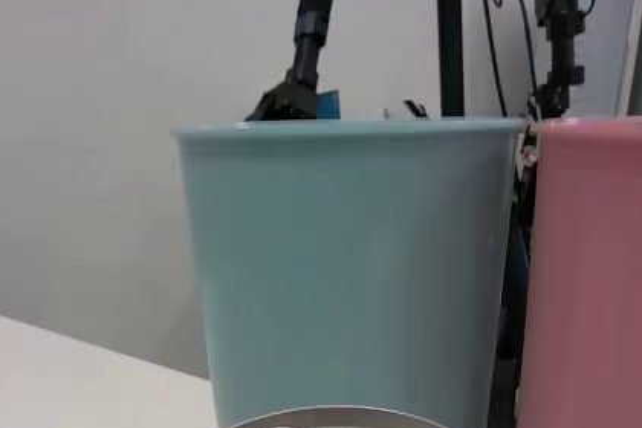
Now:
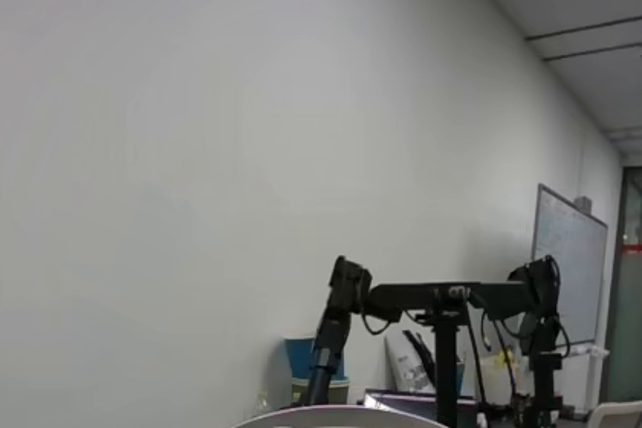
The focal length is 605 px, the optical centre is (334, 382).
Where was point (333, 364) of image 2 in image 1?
[321, 31]
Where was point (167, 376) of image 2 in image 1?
[152, 145]
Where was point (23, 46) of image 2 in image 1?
out of view
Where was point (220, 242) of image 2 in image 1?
out of view
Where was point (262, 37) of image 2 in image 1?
out of view
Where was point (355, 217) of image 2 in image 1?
out of view
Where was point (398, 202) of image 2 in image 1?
out of view
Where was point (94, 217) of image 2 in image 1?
out of view
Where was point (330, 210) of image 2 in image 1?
out of view
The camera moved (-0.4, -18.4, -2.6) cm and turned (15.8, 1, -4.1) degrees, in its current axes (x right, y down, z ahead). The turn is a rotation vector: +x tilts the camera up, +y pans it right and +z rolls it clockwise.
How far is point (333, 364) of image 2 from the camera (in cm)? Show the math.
In image 1: (321, 31)
Lens distortion: small
Without the rotation = (321, 31) rotated by (-15.8, -1, 4.1) degrees = (329, 227)
Parallax in y = 227 − 364 = -137 px
Pixels from centre = 227 − 382 = -155 px
Depth = (focal length × move down − pixels from centre × move ahead) / parallax = (605 × (-18.4) − (-155) × (-2.6)) / (-137) = (-11132 − 403) / (-137) = -11535 / (-137) = 84.2 cm
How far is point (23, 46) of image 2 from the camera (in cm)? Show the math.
In image 1: out of view, so can't triangulate
Estimated depth ≈ 125.3 cm
